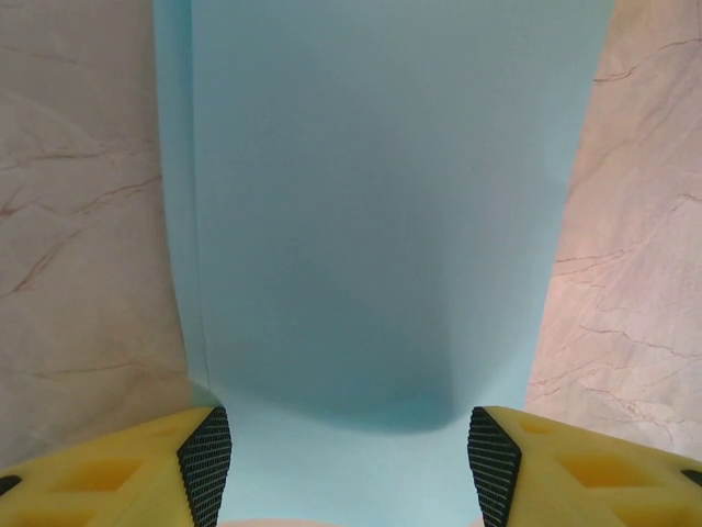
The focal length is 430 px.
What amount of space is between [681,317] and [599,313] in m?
0.057

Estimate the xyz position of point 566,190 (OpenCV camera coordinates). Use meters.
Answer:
(0.059, -0.020, 0.114)

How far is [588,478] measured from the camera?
7.1cm

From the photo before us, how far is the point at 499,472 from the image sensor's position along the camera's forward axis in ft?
0.251

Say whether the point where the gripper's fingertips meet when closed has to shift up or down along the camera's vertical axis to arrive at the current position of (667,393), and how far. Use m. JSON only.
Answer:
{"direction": "down", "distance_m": 0.023}

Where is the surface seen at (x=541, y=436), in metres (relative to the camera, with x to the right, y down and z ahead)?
(0.034, 0.029, 0.073)

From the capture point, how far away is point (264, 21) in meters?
0.069

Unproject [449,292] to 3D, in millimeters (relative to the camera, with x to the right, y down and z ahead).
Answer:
(26, 7, 109)

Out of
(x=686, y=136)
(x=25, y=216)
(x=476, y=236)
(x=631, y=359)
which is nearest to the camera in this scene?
(x=25, y=216)

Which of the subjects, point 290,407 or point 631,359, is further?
point 631,359

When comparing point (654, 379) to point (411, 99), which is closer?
point (411, 99)

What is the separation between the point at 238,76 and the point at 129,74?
16 millimetres

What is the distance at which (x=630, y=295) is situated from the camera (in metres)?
0.147

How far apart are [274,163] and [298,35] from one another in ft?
0.071

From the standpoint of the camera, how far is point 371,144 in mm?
85

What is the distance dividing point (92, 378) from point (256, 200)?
0.044 m

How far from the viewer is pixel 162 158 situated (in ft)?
0.229

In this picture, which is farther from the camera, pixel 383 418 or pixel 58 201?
pixel 383 418

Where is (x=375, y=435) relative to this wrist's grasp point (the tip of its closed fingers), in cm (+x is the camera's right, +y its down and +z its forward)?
(0.8, 1.1, 2.4)

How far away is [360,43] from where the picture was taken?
3.02 inches

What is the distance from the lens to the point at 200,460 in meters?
0.076

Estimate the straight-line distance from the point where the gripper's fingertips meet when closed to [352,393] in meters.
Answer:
0.015

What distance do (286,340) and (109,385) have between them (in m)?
0.035

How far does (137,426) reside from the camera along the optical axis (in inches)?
3.09

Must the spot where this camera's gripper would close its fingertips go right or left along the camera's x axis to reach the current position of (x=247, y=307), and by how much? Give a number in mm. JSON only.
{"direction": "left", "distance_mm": 20}

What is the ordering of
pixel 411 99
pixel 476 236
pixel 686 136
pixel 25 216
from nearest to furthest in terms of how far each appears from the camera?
pixel 25 216, pixel 411 99, pixel 476 236, pixel 686 136

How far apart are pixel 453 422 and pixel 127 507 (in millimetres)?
98
